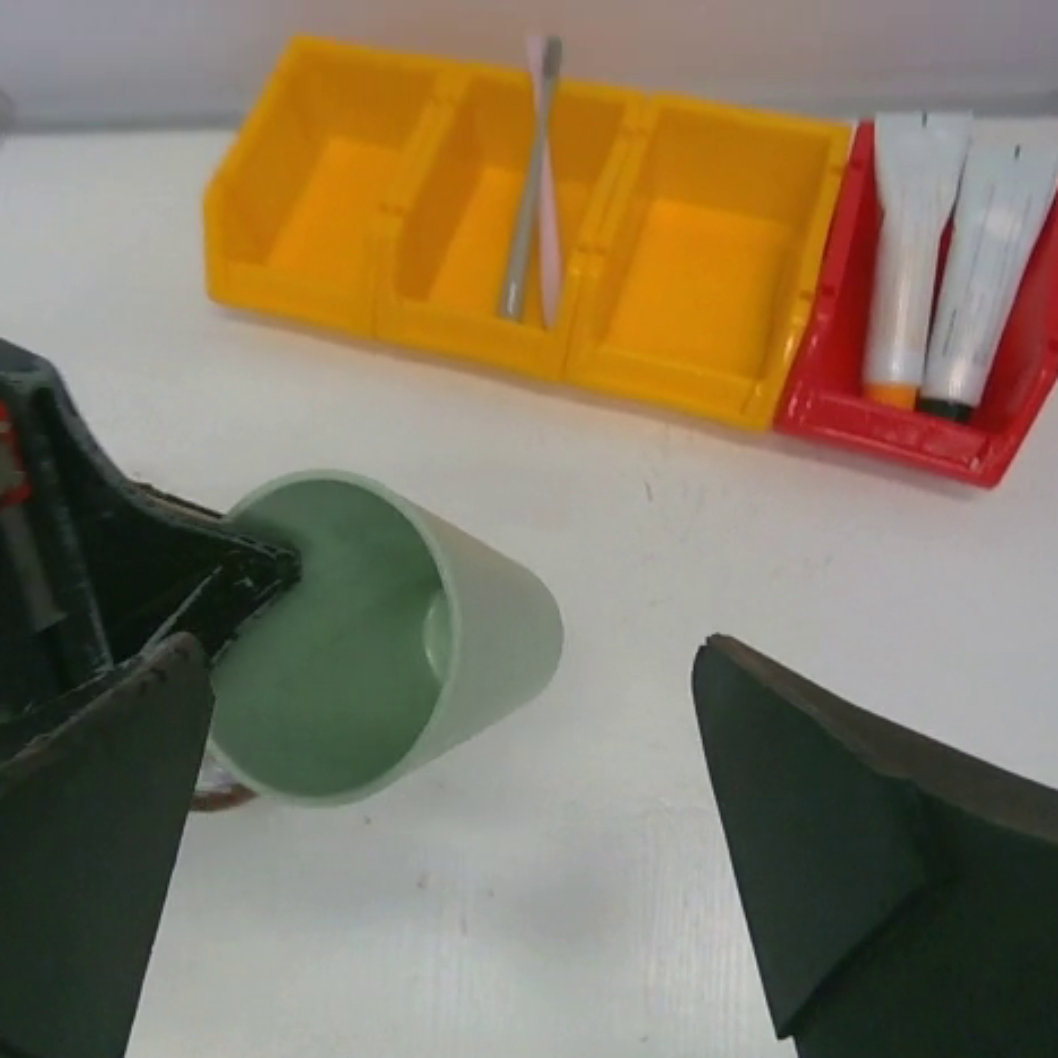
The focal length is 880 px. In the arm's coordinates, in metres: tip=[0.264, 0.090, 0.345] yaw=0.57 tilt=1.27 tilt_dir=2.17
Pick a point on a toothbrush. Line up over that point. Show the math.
Toothbrush: pixel (510, 306)
Going straight down, the gripper lands at: (534, 826)
Gap right in the image ≈ -0.003 m
Gap up in the image ≈ 0.308 m
Image right, in the arm's axes = (cos(yaw), sin(yaw)) = (cos(0.57), sin(0.57)) = (0.842, 0.540)
Image up, in the arm's axes = (-sin(yaw), cos(yaw)) = (-0.540, 0.842)
Move = gap right × image right + gap up × image up = -0.003 × (0.842, 0.540) + 0.308 × (-0.540, 0.842) = (-0.169, 0.258) m
Goal = tip + move = (0.264, 0.090) + (-0.169, 0.258) = (0.095, 0.348) m
Distance to move = √((-0.169)² + 0.258²) = 0.308 m
Already lined up (within 0.02 m)? 0.308 ≥ 0.02, so no
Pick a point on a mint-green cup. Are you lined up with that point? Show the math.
Mint-green cup: pixel (415, 635)
Going straight down, the gripper lands at: (534, 826)
Gap right in the image ≈ -0.039 m
Gap up in the image ≈ 0.060 m
Image right, in the arm's axes = (cos(yaw), sin(yaw)) = (cos(0.57), sin(0.57)) = (0.842, 0.540)
Image up, in the arm's axes = (-sin(yaw), cos(yaw)) = (-0.540, 0.842)
Move = gap right × image right + gap up × image up = -0.039 × (0.842, 0.540) + 0.060 × (-0.540, 0.842) = (-0.065, 0.029) m
Goal = tip + move = (0.264, 0.090) + (-0.065, 0.029) = (0.199, 0.119) m
Distance to move = √((-0.065)² + 0.029²) = 0.071 m
Lined up (within 0.02 m)? 0.071 ≥ 0.02, so no
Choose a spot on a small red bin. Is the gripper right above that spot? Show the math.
Small red bin: pixel (823, 406)
Going straight down, the gripper lands at: (534, 826)
Gap right in the image ≈ 0.165 m
Gap up in the image ≈ 0.211 m
Image right, in the arm's axes = (cos(yaw), sin(yaw)) = (cos(0.57), sin(0.57)) = (0.842, 0.540)
Image up, in the arm's axes = (-sin(yaw), cos(yaw)) = (-0.540, 0.842)
Move = gap right × image right + gap up × image up = 0.165 × (0.842, 0.540) + 0.211 × (-0.540, 0.842) = (0.025, 0.267) m
Goal = tip + move = (0.264, 0.090) + (0.025, 0.267) = (0.289, 0.357) m
Distance to move = √(0.025² + 0.267²) = 0.268 m
Lined up (within 0.02 m)? 0.268 ≥ 0.02, so no
